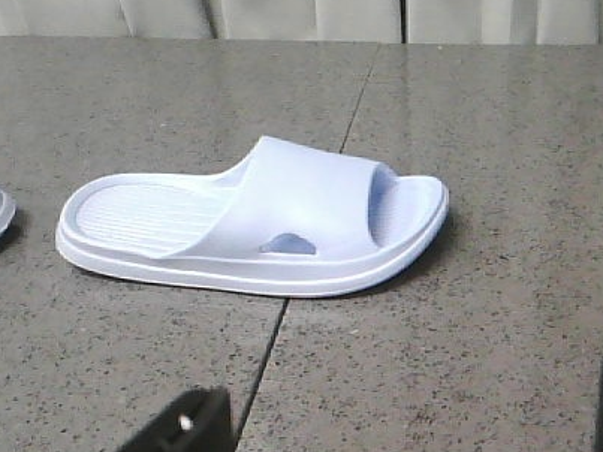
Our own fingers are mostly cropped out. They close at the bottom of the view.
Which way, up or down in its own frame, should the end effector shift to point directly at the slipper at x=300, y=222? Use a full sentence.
To aim directly at the slipper at x=300, y=222, the end effector must shift, in its own frame, down.
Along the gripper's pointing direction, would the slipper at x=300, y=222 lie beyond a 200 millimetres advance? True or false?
true
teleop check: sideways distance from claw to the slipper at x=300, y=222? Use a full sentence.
In the left-right direction, the slipper at x=300, y=222 is displaced from the claw by 60 millimetres to the left.
